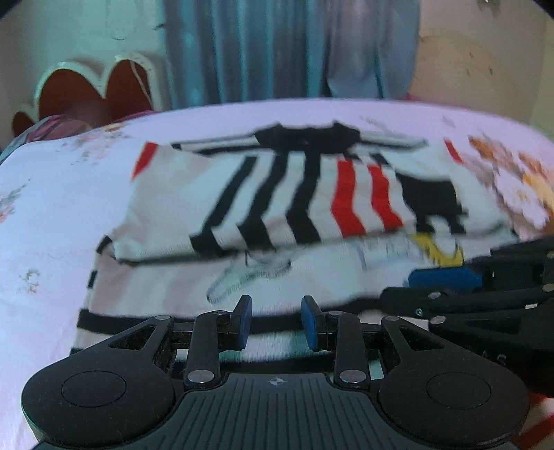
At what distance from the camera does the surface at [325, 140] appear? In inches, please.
The camera is 12.8 inches from the surface at [325, 140].
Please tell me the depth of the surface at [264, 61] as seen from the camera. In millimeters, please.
Around 1178 millimeters.
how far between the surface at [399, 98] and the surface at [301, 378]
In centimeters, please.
It comes to 164.2 centimeters.
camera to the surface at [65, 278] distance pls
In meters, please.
Depth: 0.172 meters.
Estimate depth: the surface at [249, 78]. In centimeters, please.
Close to 123.9 centimeters.
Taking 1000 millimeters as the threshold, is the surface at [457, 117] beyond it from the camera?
No.
